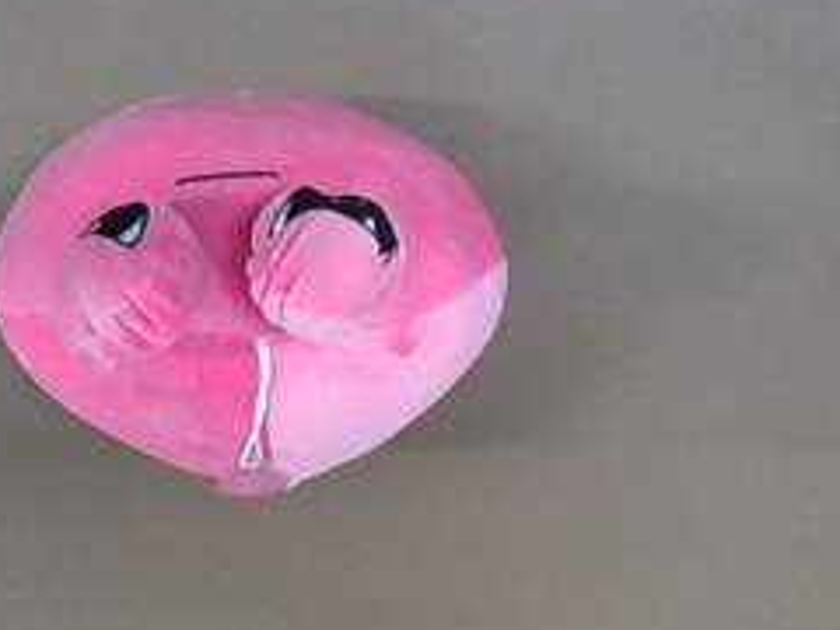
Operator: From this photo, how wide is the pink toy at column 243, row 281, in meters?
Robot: 0.168
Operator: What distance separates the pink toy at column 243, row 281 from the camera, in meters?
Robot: 0.444
